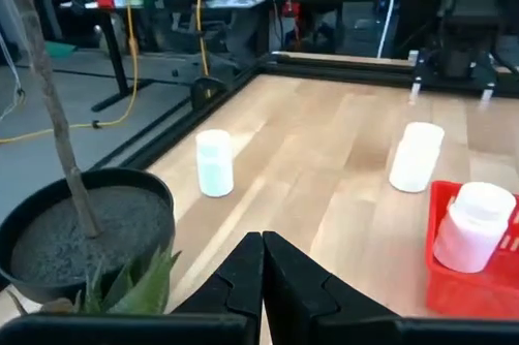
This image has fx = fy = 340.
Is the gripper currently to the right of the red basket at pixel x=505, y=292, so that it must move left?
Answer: No.
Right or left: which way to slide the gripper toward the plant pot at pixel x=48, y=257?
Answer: Left.
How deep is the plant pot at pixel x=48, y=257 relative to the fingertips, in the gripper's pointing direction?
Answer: 8.9 cm.
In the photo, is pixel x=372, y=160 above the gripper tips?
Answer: Yes.
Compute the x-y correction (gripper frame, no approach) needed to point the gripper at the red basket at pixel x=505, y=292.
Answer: Right by 16.6 cm; down by 7.6 cm.
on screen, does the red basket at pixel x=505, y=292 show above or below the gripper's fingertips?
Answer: Below.
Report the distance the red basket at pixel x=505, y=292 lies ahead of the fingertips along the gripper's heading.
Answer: 7.6 cm.
